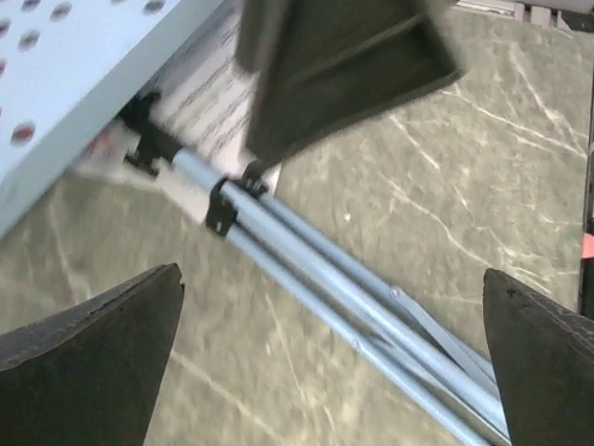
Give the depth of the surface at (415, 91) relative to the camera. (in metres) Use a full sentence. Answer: The surface at (415, 91) appears at a camera distance of 0.166 m.
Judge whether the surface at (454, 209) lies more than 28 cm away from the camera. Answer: Yes
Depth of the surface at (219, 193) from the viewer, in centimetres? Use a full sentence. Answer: Along the camera's viewing axis, the surface at (219, 193) is 43.9 cm out.
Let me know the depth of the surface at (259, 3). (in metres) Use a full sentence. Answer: The camera sees the surface at (259, 3) at a depth of 0.234 m.
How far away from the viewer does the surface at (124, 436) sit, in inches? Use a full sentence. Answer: The surface at (124, 436) sits 4.6 in from the camera.
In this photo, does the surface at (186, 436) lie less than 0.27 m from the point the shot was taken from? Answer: No
